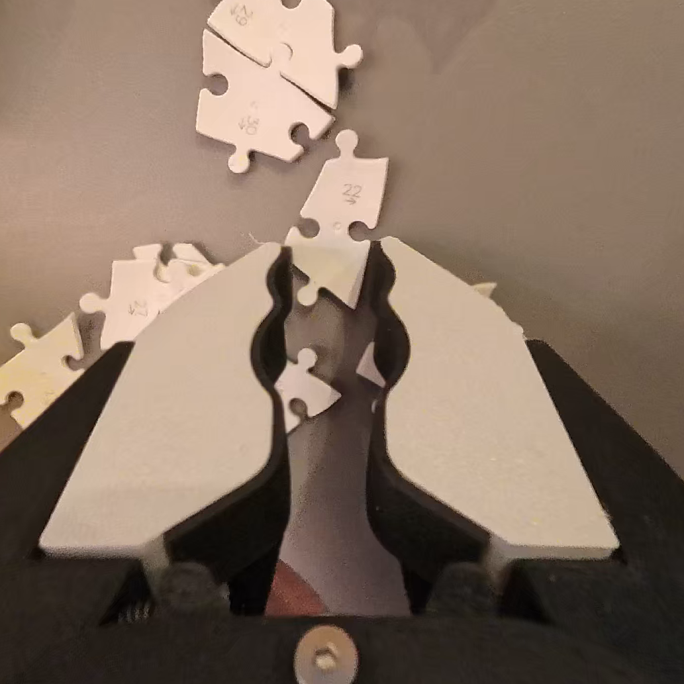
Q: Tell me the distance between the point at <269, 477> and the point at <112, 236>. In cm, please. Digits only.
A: 10.9
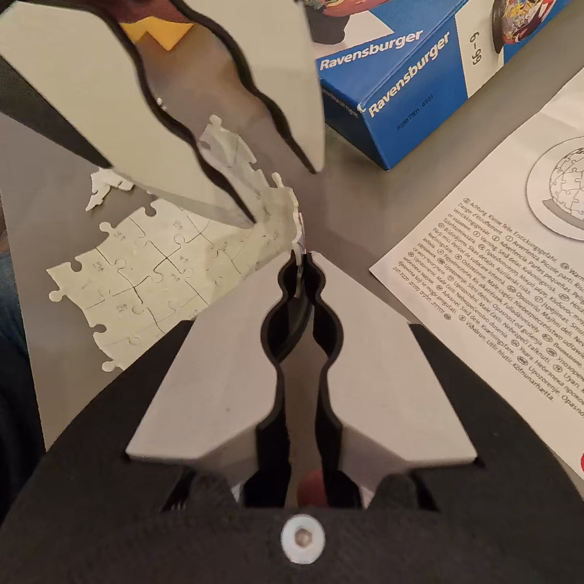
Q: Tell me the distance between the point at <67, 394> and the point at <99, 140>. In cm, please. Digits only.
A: 20.7
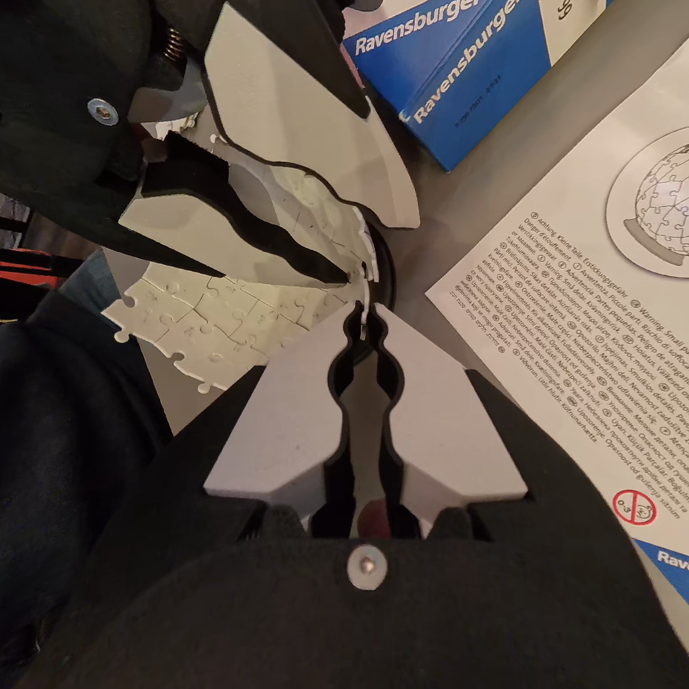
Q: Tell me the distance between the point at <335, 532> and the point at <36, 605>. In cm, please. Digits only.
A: 18.8
